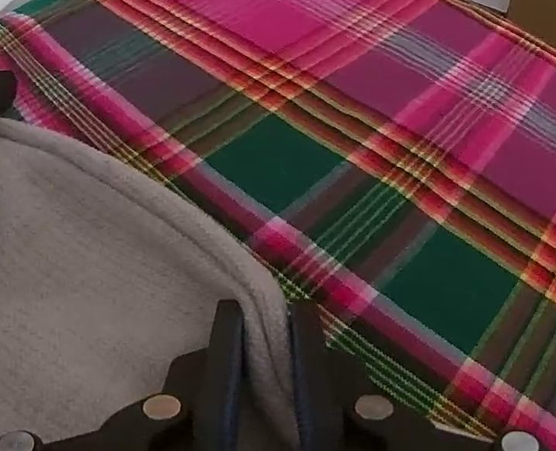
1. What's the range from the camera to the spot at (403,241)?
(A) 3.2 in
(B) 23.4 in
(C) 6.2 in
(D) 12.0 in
C
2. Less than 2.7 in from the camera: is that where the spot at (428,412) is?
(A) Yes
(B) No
B
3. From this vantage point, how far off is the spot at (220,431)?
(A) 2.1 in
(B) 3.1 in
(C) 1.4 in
B
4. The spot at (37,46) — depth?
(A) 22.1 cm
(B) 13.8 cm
A
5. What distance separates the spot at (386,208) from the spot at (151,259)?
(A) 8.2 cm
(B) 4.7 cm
A
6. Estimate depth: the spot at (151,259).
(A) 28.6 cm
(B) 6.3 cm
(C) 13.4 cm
C
